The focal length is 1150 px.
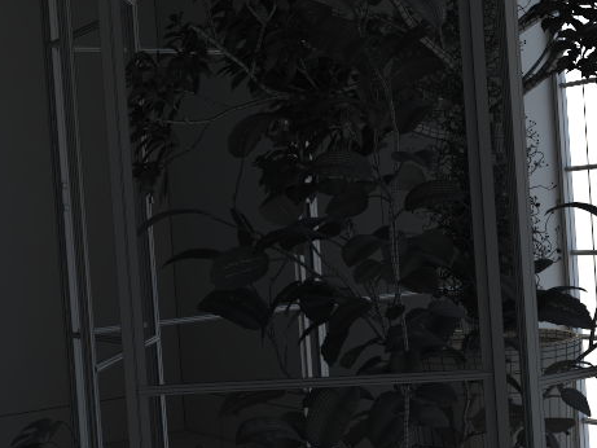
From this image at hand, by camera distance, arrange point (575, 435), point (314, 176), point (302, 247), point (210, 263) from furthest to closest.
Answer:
point (210, 263), point (575, 435), point (302, 247), point (314, 176)

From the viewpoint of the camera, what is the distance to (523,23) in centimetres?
370

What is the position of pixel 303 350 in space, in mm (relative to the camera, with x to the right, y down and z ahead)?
(21, 559, 5078)

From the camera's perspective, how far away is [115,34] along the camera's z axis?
99.2 inches

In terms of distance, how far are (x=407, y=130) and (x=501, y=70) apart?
233 millimetres

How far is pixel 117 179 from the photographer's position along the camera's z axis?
8.24 ft

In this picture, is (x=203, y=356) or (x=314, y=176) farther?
(x=203, y=356)

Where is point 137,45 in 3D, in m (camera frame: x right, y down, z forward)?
(-0.52, -0.58, 3.74)

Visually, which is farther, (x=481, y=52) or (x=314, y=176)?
(x=314, y=176)

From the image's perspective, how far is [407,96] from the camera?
3.06m

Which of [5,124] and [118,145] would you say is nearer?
[118,145]

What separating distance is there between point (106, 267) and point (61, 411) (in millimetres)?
1077

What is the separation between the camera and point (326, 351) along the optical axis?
328cm

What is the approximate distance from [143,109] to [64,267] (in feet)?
4.89

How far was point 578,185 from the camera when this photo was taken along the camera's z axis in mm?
5810

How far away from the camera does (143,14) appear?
852 centimetres

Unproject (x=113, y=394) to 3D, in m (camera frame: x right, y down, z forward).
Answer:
(-1.35, 1.24, 8.26)

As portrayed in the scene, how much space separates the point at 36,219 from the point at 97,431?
5227 mm

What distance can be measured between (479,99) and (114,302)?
6.16 metres

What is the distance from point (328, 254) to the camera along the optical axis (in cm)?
695

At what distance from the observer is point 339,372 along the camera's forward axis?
6.93m

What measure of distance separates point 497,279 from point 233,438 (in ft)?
19.1

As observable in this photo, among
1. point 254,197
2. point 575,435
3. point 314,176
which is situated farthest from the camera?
point 254,197
